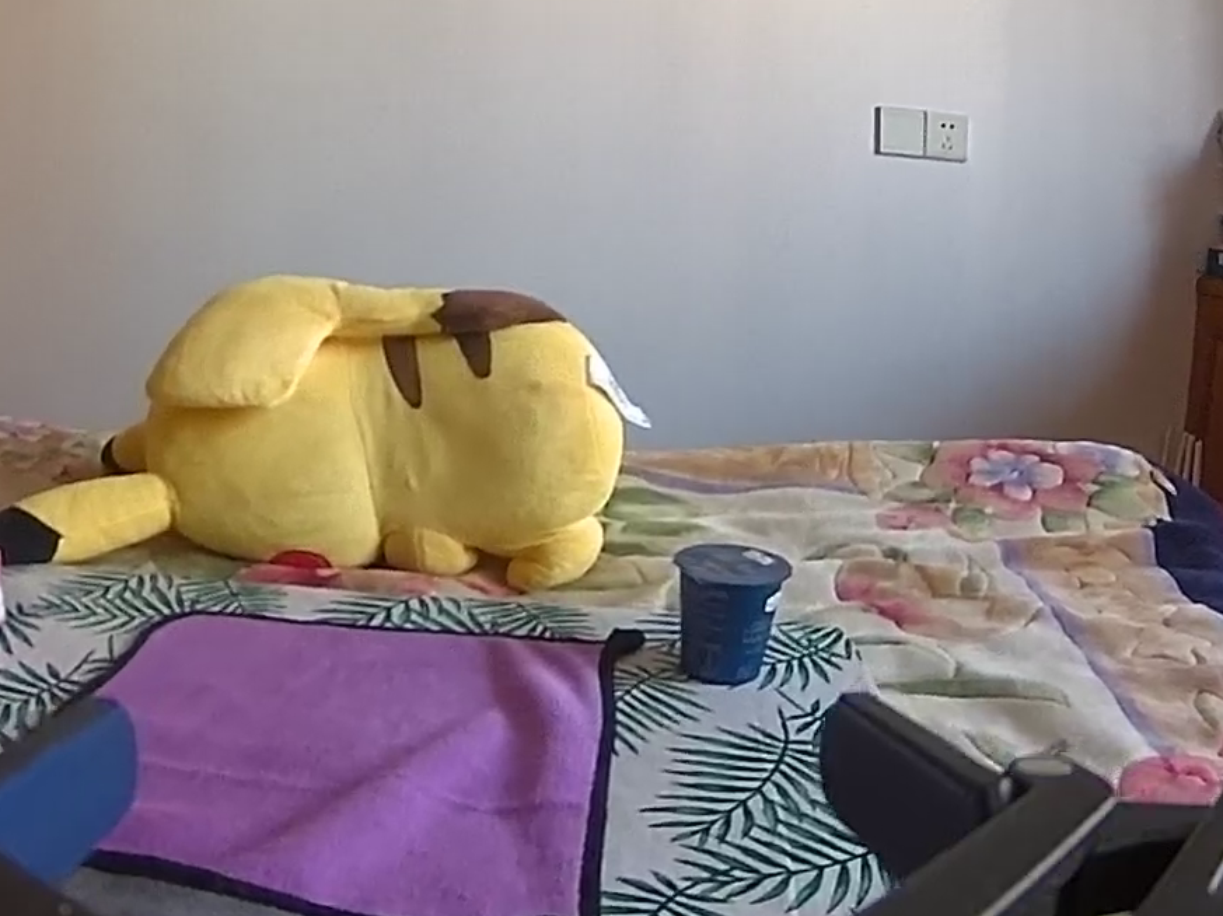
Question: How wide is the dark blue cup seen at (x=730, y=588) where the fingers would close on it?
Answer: approx. 5.2 centimeters

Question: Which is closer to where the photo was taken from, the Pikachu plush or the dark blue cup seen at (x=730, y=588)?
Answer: the dark blue cup

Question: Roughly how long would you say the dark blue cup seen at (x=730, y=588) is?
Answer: approx. 7.9 centimeters

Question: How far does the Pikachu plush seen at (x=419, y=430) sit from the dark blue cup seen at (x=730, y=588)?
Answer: approx. 29.8 centimeters

